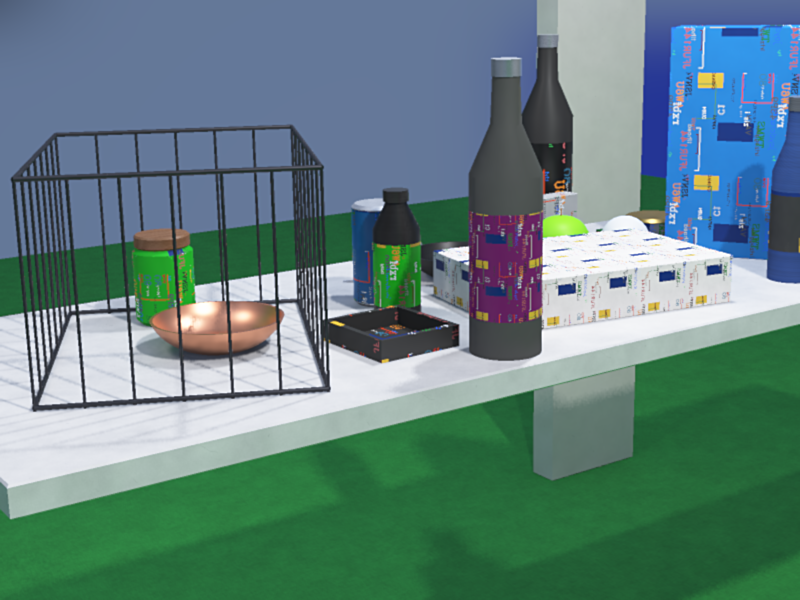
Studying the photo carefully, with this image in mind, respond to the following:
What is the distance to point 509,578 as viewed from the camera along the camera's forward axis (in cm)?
252.6

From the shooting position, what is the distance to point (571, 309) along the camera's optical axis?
55.45 inches

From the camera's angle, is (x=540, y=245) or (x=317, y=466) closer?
(x=540, y=245)

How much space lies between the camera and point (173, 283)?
1.421 metres

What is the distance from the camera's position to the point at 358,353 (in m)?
1.315

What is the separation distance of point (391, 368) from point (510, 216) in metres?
0.193

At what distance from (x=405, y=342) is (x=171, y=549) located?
1.552 meters

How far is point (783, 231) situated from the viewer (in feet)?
5.176

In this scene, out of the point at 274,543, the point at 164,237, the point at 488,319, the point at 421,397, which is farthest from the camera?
the point at 274,543

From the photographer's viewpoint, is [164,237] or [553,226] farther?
[553,226]

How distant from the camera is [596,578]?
251.9cm

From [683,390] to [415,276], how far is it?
238.3cm

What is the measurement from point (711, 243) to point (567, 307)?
16.96 inches

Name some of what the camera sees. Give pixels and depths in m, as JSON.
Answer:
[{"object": "bottle", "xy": [505, 230], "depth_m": 1.251}]

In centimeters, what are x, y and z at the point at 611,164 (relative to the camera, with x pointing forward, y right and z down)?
(292.2, 49.0, -31.4)

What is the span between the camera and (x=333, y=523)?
9.185 ft

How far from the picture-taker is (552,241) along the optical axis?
158.6cm

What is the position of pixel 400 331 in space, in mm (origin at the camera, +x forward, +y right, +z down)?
(1389, 1, 35)
